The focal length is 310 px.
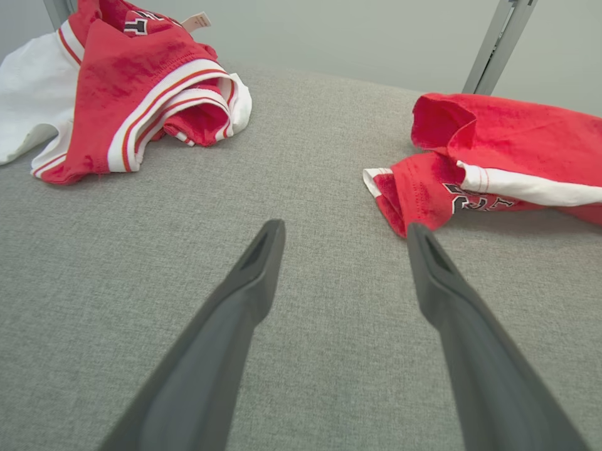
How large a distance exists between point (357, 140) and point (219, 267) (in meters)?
0.182

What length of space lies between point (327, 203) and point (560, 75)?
0.804 m

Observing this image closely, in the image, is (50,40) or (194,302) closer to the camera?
(194,302)

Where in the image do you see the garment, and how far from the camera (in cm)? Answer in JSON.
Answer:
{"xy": [550, 150], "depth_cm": 22.8}

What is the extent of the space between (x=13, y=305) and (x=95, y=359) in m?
0.063

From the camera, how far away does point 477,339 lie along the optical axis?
0.203ft

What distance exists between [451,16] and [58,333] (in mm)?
827

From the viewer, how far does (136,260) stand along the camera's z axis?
20.5cm

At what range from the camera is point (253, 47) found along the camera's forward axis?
29.84 inches

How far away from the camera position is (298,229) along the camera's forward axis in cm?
22.2

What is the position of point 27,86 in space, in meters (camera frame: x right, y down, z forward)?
(-0.234, -0.119, 0.272)

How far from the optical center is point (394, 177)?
220 mm

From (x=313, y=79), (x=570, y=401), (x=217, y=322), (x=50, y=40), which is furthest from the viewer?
(x=313, y=79)

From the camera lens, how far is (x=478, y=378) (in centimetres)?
5.7

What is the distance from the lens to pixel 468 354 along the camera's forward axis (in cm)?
6.1

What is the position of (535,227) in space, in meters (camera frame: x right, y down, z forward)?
(0.194, 0.002, 0.231)

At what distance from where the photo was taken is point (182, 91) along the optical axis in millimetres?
265

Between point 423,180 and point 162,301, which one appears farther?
point 423,180

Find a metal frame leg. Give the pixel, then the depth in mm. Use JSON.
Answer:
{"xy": [496, 44], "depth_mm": 637}
